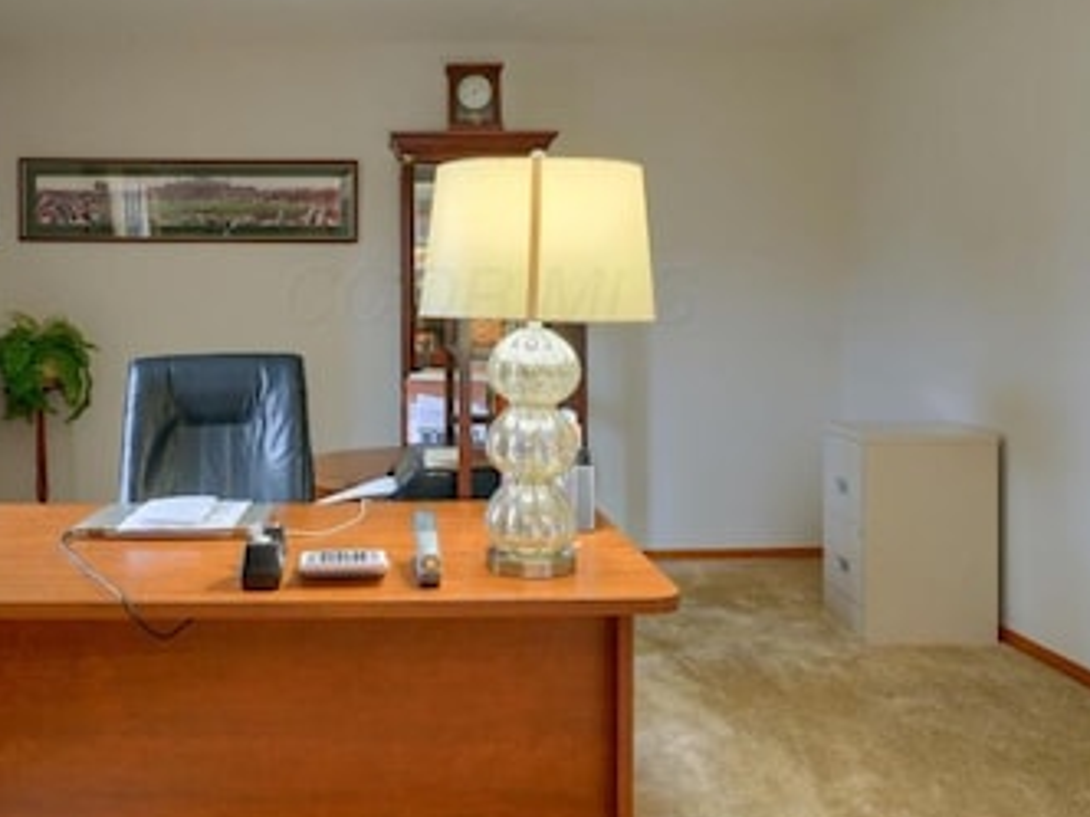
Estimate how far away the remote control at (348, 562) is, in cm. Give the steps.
Edges: (297, 564), (390, 564)
Actual size across the line of sight ≈ 15.2 cm
Size in pixels = 390 - 297 = 93 px
Focal length ≈ 910 px
Distance from the camera = focal length × actual size / size in pixels = 910 × 15.2 / 93 = 148.7 cm
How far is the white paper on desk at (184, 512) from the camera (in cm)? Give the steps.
Edges: (126, 514), (247, 514)
Actual size across the line of sight ≈ 24.4 cm
Size in pixels = 247 - 126 = 121 px
Distance from the camera = focal length × actual size / size in pixels = 910 × 24.4 / 121 = 183.5 cm
